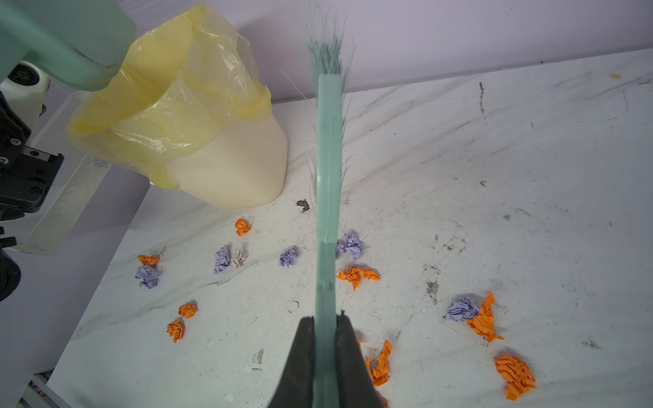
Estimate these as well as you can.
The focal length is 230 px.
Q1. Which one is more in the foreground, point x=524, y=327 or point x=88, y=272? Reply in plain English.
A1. Should be point x=524, y=327.

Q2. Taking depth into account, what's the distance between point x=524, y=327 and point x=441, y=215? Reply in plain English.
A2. Just about 0.153 m.

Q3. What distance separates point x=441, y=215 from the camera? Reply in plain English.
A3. About 0.352 m.

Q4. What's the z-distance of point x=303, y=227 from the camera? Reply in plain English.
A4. I'd estimate 0.430 m.

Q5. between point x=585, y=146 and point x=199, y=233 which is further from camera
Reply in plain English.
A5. Point x=199, y=233, it's more distant.

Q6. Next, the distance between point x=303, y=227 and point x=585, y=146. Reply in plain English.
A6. ~0.437 m

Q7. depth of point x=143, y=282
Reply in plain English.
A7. Depth: 0.503 m.

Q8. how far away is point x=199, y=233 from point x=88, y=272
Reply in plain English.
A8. About 0.346 m, straight-line.

